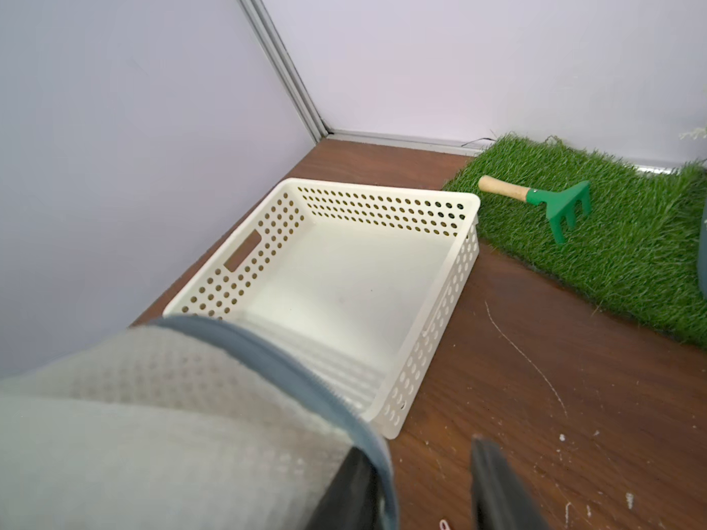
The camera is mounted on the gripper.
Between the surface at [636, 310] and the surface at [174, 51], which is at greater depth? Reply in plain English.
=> Looks like the surface at [174, 51].
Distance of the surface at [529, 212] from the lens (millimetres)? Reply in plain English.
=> Looks like 414 mm.
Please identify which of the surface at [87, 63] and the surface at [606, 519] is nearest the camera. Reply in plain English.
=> It's the surface at [606, 519].
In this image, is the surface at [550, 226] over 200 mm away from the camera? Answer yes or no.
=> yes
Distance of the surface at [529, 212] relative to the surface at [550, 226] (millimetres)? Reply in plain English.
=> ~36 mm
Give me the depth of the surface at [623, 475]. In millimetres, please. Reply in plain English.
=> About 232 mm.
